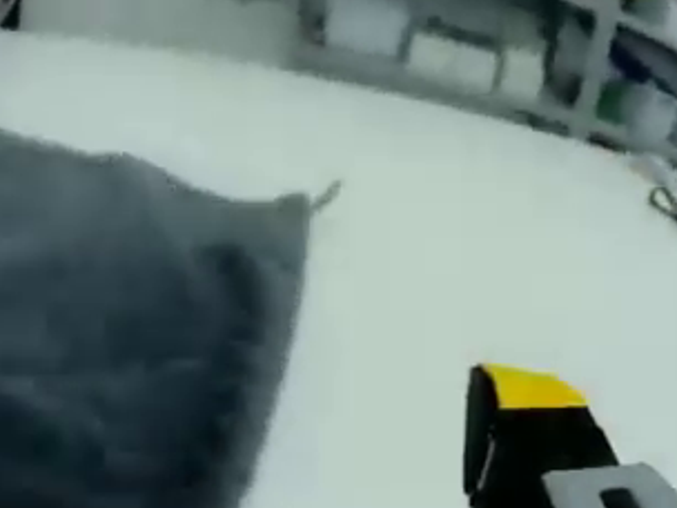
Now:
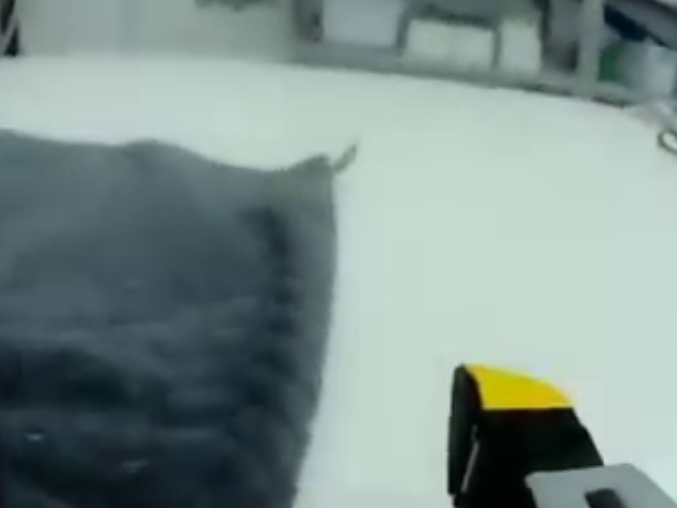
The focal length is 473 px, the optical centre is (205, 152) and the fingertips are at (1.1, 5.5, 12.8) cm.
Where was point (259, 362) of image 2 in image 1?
[197, 430]
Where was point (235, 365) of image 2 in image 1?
[172, 431]
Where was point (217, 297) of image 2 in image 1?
[165, 350]
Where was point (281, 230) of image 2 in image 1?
[246, 276]
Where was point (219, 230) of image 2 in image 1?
[180, 270]
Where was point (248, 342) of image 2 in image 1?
[189, 405]
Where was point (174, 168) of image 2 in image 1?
[145, 190]
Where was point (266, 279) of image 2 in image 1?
[219, 333]
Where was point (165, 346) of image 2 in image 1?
[107, 402]
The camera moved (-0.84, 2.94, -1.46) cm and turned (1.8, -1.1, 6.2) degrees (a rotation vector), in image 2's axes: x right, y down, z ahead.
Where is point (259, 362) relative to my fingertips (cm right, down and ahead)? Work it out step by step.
In image 1: (197, 430)
Lens distortion: too large to triangulate
Depth ~ 16.3 cm
Right of the camera ~ 2.0 cm
Down from the camera ~ 7.8 cm
From the fingertips = (right, down, depth) - fingertips = (2.0, 7.8, 16.3) - (1.1, 5.5, 12.8) = (0.9, 2.3, 3.5) cm
Would the fingertips close on that exact spot? no
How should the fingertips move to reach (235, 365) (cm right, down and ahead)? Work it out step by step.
In image 1: (172, 431)
Lens distortion: too large to triangulate
Depth ~ 16.1 cm
Right of the camera ~ 1.1 cm
Down from the camera ~ 7.8 cm
From the fingertips = (right, down, depth) - fingertips = (1.1, 7.8, 16.1) - (1.1, 5.5, 12.8) = (0.0, 2.3, 3.3) cm
Would the fingertips close on that exact spot? no
